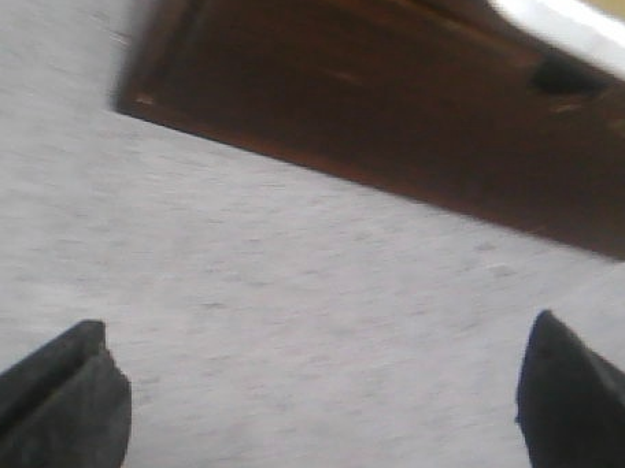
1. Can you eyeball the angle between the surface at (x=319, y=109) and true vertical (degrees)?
0°
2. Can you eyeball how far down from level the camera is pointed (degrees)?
52°
